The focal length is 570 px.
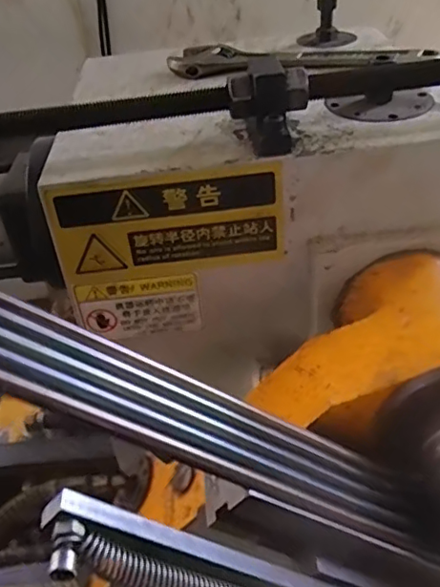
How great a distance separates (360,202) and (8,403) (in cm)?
102.2

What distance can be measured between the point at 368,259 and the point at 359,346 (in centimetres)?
9.4

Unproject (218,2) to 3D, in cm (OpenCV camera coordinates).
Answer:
(-0.4, -80.0, 150.7)

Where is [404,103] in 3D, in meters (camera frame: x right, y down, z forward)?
(0.166, -0.171, 0.511)

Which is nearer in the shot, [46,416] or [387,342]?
[387,342]

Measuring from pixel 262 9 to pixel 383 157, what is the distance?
130.1 cm

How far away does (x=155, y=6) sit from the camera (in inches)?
58.37

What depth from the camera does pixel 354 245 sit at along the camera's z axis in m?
0.495

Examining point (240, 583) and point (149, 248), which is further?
point (149, 248)

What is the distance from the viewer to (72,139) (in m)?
0.512

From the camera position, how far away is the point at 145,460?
0.610 m

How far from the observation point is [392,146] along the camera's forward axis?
0.459 metres

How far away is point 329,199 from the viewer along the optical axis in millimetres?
485

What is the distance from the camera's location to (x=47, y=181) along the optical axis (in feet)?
1.507

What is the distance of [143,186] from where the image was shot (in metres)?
0.459

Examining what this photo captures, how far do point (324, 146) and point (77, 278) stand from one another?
0.800ft

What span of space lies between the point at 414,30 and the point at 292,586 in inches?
64.79

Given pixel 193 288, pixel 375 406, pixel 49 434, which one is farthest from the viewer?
pixel 49 434

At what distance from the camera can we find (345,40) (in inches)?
26.65

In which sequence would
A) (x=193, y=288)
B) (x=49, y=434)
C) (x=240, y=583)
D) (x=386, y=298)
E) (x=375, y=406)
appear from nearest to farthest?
(x=240, y=583)
(x=375, y=406)
(x=386, y=298)
(x=193, y=288)
(x=49, y=434)

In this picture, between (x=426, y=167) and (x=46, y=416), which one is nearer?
(x=426, y=167)

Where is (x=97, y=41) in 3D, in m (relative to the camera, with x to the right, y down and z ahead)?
(-0.344, -0.711, 1.540)

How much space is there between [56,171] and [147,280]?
0.417 ft
